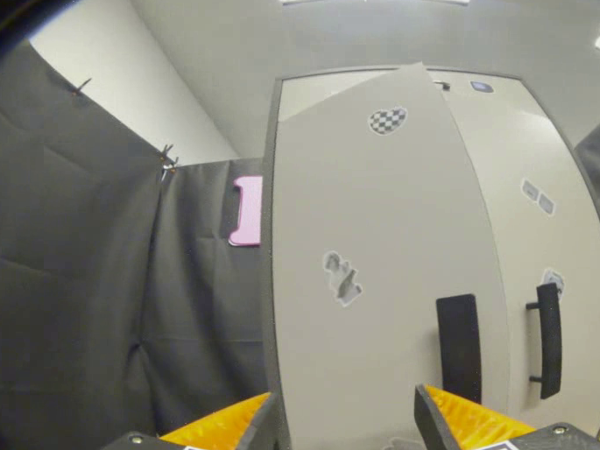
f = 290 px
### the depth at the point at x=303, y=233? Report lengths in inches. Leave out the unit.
14.6

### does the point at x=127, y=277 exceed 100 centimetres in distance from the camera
no

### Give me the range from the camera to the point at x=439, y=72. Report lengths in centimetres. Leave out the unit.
47.7

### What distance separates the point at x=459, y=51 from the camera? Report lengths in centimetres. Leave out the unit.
156.4

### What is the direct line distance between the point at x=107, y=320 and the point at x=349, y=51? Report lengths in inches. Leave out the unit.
98.2

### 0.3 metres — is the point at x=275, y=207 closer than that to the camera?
no

